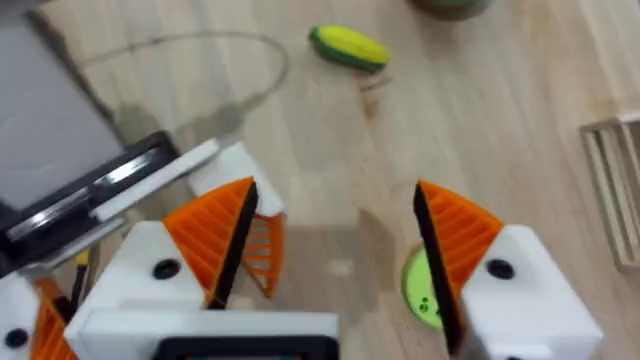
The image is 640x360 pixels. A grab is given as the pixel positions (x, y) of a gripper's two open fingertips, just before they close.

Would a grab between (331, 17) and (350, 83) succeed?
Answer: Yes

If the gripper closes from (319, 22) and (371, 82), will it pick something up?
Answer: Yes

